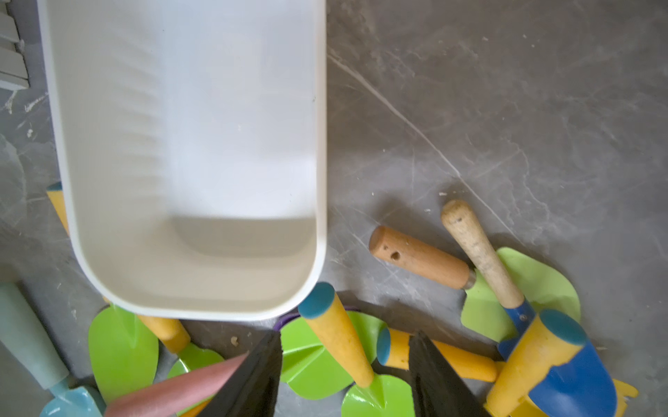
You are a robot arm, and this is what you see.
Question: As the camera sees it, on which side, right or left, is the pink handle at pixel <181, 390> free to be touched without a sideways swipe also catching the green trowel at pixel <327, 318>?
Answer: left

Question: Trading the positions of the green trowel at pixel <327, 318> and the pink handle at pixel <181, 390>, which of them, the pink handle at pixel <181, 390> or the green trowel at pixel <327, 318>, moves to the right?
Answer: the pink handle

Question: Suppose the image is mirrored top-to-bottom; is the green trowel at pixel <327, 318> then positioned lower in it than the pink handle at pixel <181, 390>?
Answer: yes

